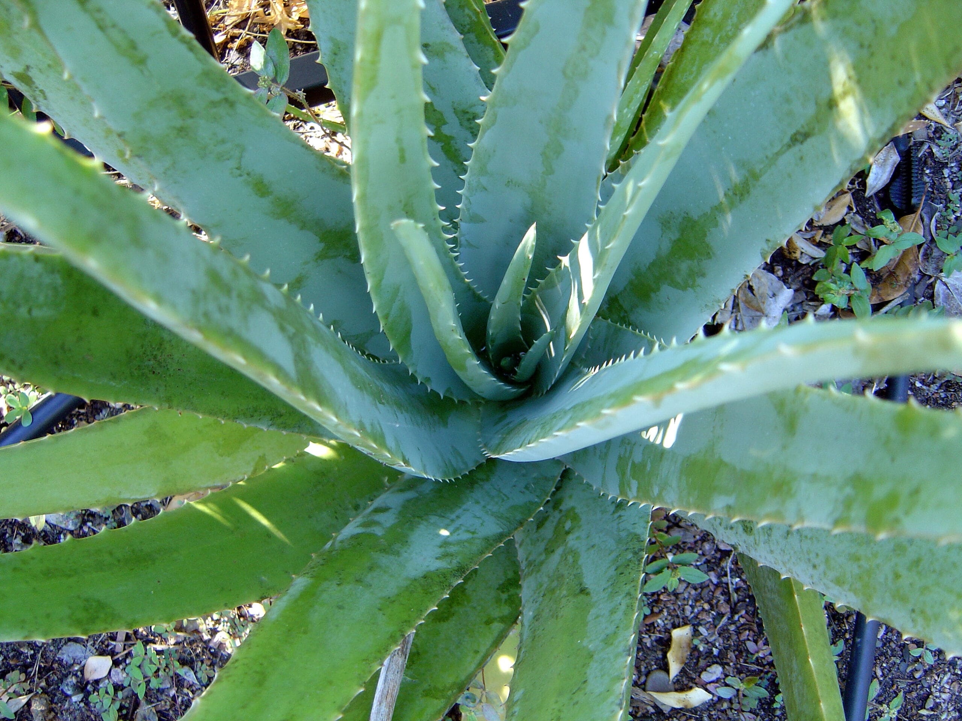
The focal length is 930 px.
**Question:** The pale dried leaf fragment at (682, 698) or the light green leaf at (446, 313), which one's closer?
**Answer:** the light green leaf

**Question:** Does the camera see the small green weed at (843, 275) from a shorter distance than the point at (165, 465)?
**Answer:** no

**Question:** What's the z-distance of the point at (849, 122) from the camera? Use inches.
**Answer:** 16.1 inches

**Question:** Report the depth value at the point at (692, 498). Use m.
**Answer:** 0.386 metres

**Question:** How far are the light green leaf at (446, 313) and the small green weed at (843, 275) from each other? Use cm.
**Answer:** 36.0 centimetres

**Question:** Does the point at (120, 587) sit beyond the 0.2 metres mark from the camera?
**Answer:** yes

